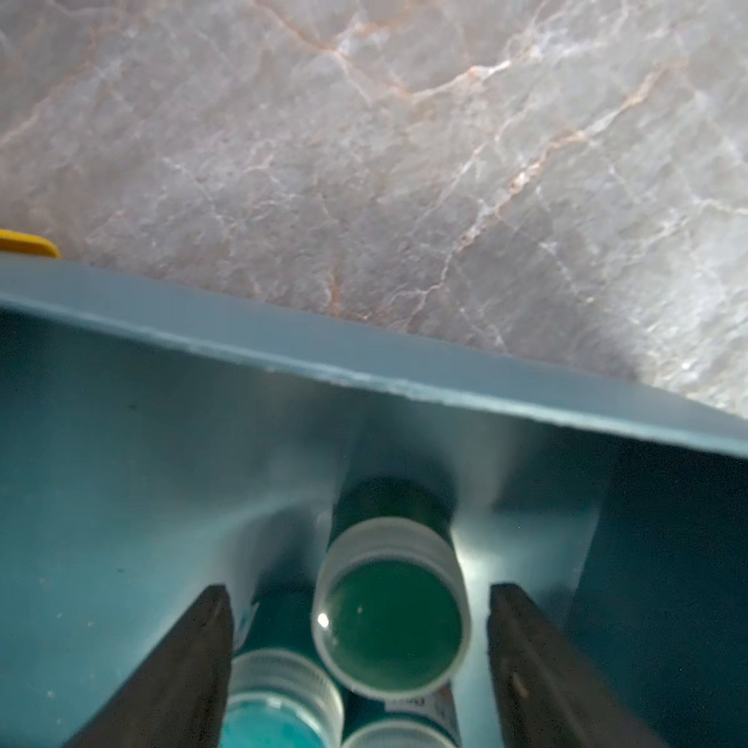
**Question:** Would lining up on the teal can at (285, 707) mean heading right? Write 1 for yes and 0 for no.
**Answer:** 0

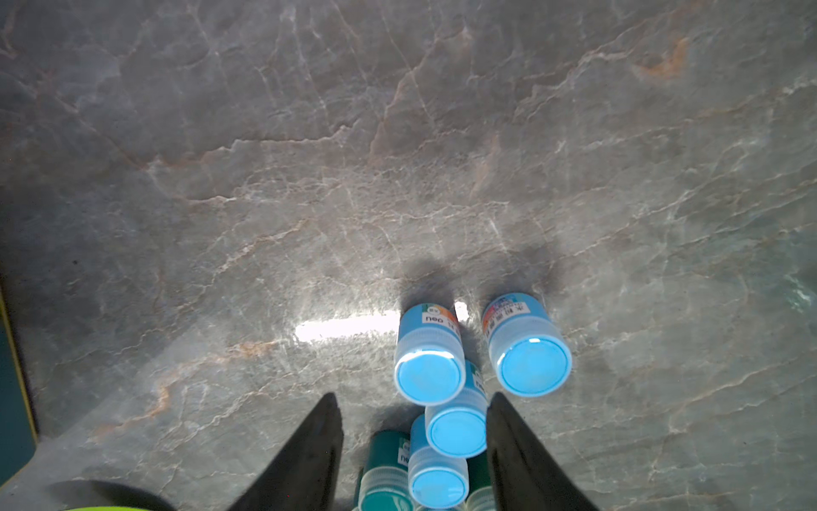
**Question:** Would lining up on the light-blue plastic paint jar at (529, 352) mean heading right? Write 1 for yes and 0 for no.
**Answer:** 1

